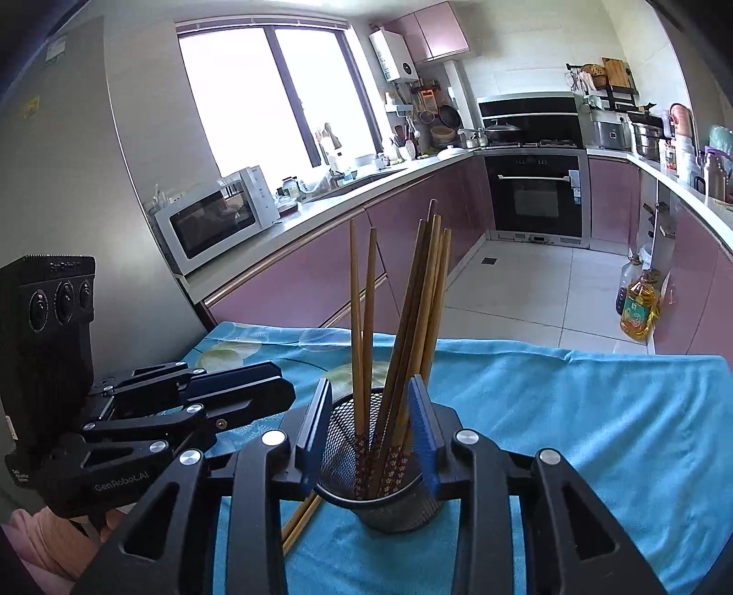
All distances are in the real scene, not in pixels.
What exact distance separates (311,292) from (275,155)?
1058mm

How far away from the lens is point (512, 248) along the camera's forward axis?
6.575 ft

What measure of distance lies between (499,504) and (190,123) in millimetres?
1562

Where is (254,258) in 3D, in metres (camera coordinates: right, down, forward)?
(-0.343, -0.176, 0.786)

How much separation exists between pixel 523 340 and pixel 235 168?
175.1 cm

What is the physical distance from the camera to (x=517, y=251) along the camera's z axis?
76.87 inches

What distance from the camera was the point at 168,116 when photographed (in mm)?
800

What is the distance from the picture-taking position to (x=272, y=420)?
0.323 metres

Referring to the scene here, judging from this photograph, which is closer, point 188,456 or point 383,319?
point 188,456

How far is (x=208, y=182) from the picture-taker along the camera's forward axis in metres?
1.077

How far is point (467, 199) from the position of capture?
73.51 inches

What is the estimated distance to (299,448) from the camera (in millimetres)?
78

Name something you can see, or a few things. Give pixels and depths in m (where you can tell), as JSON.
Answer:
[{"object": "black mesh cup", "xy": [383, 501]}, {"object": "blue flowered cloth", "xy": [573, 412], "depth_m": 0.207}, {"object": "microwave", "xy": [216, 220], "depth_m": 0.821}]

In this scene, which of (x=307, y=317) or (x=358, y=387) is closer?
(x=358, y=387)

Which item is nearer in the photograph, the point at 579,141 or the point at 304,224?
the point at 304,224

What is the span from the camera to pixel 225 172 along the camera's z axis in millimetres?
1206

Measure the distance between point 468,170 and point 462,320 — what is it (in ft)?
4.028

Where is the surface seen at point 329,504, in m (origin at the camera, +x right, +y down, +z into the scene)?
(-0.036, 0.173, 0.216)
